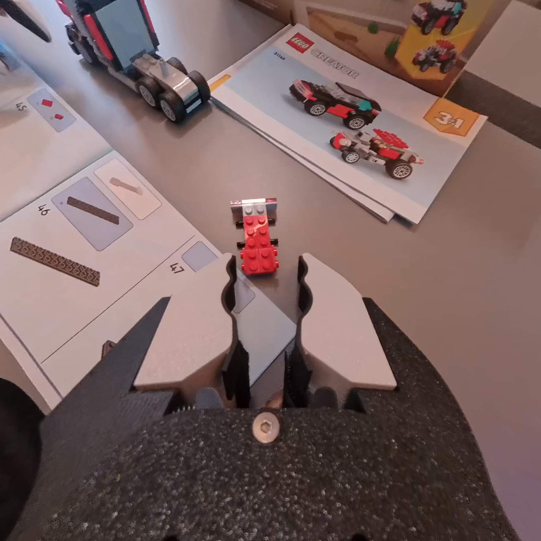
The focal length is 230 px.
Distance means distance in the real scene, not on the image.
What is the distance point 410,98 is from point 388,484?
267 millimetres

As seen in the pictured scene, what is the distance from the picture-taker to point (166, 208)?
16.4 centimetres

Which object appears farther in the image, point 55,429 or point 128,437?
point 55,429

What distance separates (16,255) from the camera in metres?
0.15

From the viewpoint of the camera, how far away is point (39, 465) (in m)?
0.11

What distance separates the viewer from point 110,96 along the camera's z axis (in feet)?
0.64

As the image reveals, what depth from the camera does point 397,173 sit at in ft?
0.57

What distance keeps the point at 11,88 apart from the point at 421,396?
0.35 metres

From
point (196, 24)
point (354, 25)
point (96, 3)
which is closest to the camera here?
point (96, 3)

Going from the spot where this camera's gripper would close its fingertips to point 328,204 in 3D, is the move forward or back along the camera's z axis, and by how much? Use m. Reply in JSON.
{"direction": "forward", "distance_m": 0.024}

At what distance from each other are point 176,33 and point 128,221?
20.6 cm

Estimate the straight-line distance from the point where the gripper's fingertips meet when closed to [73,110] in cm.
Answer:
21.0

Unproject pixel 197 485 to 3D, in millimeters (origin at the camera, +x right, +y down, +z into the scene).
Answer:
(-13, 40, 42)

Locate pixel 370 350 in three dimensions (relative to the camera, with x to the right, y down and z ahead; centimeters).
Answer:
(3.2, 2.6, 7.2)

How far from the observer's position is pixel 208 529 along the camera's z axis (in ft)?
0.12

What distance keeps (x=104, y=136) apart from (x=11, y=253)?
10.9 cm

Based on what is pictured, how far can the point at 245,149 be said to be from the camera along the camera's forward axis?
7.17 inches

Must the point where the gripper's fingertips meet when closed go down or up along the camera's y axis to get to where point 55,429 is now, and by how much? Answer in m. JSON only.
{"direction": "down", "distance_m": 0.091}

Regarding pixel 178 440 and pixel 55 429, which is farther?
pixel 55 429

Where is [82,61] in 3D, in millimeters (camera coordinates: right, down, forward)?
(-171, -191, 207)

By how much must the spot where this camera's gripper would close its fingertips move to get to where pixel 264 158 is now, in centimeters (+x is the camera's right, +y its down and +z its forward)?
(-0.3, -8.1, 3.5)

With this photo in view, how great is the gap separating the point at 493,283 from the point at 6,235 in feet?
1.08

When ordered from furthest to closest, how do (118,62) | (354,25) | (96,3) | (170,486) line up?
(354,25)
(118,62)
(96,3)
(170,486)

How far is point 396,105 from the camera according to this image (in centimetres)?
19.7

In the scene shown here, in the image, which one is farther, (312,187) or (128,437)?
(312,187)

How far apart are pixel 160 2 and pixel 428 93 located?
0.28 meters

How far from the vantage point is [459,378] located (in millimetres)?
134
